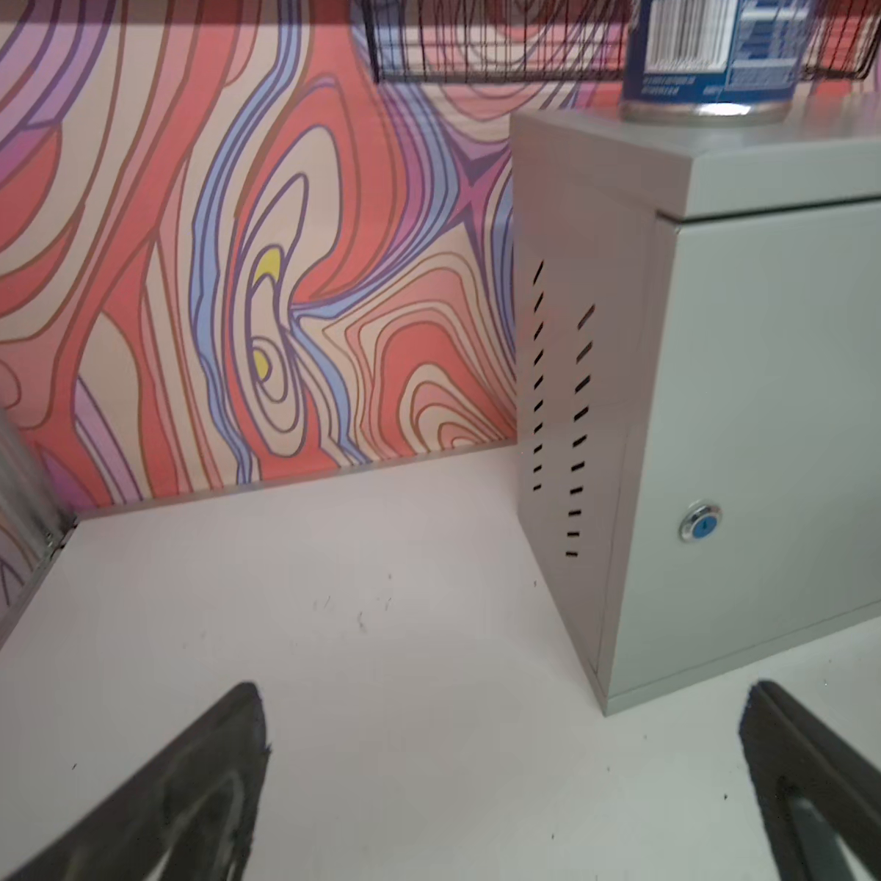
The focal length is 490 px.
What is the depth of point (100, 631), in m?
0.44
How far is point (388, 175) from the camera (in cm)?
49.5
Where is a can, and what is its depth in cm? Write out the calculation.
Pixel: (713, 53)
Opposite edges: (626, 61), (802, 61)
Apparent span = 802 − 626 = 176 px
Physical span ≈ 7.8 cm
Depth = focal length × physical span / apparent span = 490 × 7.8 / 176 = 21.7 cm
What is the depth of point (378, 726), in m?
0.37
